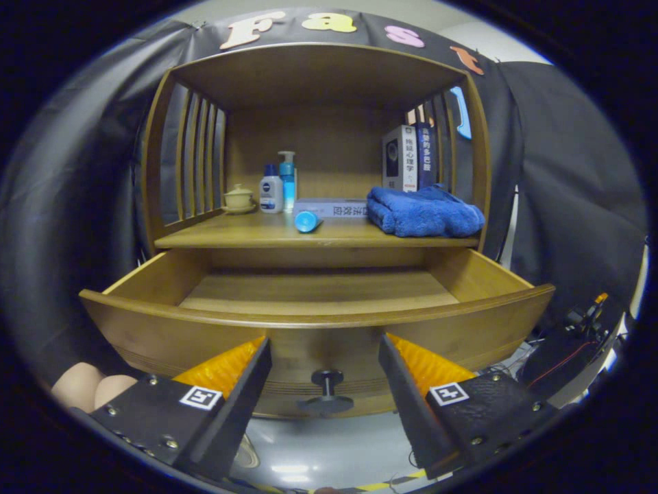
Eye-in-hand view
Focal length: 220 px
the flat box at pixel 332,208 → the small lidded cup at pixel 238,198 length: 23.4 centimeters
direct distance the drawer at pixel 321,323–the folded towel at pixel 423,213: 23.6 centimeters
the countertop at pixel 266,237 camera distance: 30.7 centimeters
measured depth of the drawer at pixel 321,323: 13.6 centimeters
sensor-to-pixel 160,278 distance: 26.5 centimeters
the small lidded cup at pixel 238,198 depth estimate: 50.6 centimeters
